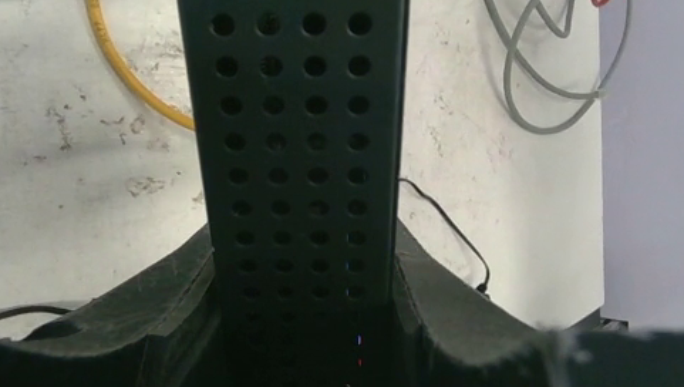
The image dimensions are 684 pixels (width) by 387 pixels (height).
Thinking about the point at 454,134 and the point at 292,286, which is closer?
the point at 292,286

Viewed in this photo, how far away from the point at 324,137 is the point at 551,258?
0.660m

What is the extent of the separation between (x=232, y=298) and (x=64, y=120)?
241 millimetres

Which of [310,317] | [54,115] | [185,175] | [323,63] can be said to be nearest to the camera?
[323,63]

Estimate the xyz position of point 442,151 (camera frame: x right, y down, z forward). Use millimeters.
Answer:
(86, -36, 526)

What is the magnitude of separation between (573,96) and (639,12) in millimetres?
188

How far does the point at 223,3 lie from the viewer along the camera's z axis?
6.7 centimetres

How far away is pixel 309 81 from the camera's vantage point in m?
0.073

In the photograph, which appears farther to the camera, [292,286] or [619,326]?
[619,326]

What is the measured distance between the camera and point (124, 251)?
320 millimetres

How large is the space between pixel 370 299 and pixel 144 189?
261 millimetres

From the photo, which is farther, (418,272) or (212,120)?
(418,272)

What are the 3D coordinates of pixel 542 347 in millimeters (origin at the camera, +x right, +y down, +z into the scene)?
(11, 8, 34)

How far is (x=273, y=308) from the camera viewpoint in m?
0.085

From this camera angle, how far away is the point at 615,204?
2.741ft

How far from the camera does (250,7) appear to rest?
0.220 ft

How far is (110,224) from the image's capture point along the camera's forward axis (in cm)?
31.4

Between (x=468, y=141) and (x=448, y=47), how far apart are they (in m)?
0.087

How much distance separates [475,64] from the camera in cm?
55.6

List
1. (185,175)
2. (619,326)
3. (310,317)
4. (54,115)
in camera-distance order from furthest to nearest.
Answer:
(619,326), (185,175), (54,115), (310,317)

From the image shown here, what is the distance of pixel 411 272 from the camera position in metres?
0.098

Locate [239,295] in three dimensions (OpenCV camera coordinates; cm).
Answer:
(-1.5, 1.4, 8.9)

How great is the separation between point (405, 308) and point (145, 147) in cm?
26.6
